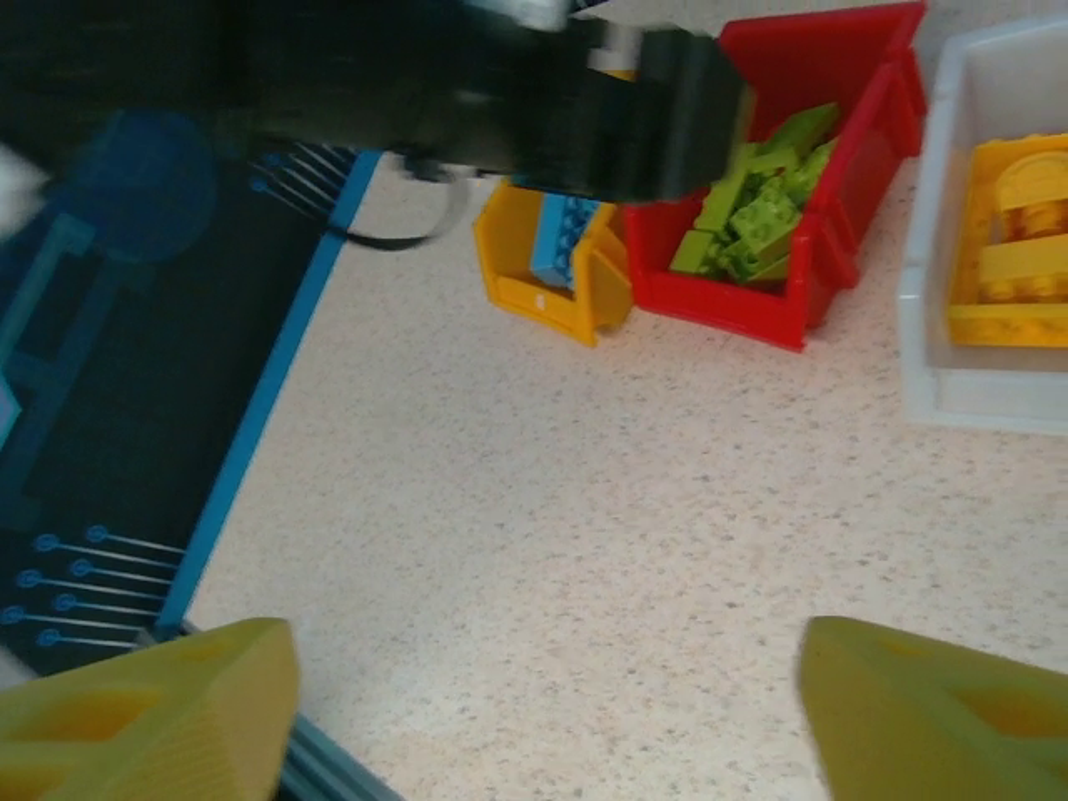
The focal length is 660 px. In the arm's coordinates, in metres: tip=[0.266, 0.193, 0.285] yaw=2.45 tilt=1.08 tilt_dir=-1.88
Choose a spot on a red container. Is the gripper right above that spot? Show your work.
Red container: pixel (851, 59)
Going straight down, the gripper lands at: (898, 722)
Offset right in the picture: about 0.072 m (as if seen from straight overhead; perspective puts the point's pixel left of the landing spot)
Offset up in the picture: about 0.338 m
Picture right, in the arm's axes = (cos(yaw), sin(yaw)) = (cos(2.45), sin(2.45)) = (-0.770, 0.638)
Picture up, in the arm's axes = (-sin(yaw), cos(yaw)) = (-0.638, -0.770)
Move = offset right * picture right + offset up * picture up = 0.072 * (-0.770, 0.638) + 0.338 * (-0.638, -0.770) = (-0.271, -0.214) m
Goal = tip + move = (0.266, 0.193) + (-0.271, -0.214) = (-0.005, -0.021) m
Distance to move = sqrt((-0.271)^2 + (-0.214)^2) = 0.345 m
Lined up (within 0.02 m)? 0.345 >= 0.02, so no
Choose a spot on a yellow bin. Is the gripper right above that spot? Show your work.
Yellow bin: pixel (598, 304)
Going straight down, the gripper lands at: (898, 722)
Offset right in the picture: about -0.113 m
Offset up in the picture: about 0.256 m
Picture right, in the arm's axes = (cos(yaw), sin(yaw)) = (cos(2.45), sin(2.45)) = (-0.770, 0.638)
Picture up, in the arm's axes = (-sin(yaw), cos(yaw)) = (-0.638, -0.770)
Move = offset right * picture right + offset up * picture up = -0.113 * (-0.770, 0.638) + 0.256 * (-0.638, -0.770) = (-0.076, -0.269) m
Goal = tip + move = (0.266, 0.193) + (-0.076, -0.269) = (0.190, -0.076) m
Distance to move = sqrt((-0.076)^2 + (-0.269)^2) = 0.280 m
Lined up (within 0.02 m)? 0.280 >= 0.02, so no
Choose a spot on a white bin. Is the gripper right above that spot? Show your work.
White bin: pixel (1003, 75)
Going straight down, the gripper lands at: (898, 722)
Offset right in the picture: about 0.126 m
Offset up in the picture: about 0.270 m
Picture right, in the arm's axes = (cos(yaw), sin(yaw)) = (cos(2.45), sin(2.45)) = (-0.770, 0.638)
Picture up, in the arm's axes = (-sin(yaw), cos(yaw)) = (-0.638, -0.770)
Move = offset right * picture right + offset up * picture up = 0.126 * (-0.770, 0.638) + 0.270 * (-0.638, -0.770) = (-0.269, -0.128) m
Goal = tip + move = (0.266, 0.193) + (-0.269, -0.128) = (-0.003, 0.065) m
Distance to move = sqrt((-0.269)^2 + (-0.128)^2) = 0.298 m
Lined up (within 0.02 m)? 0.298 >= 0.02, so no
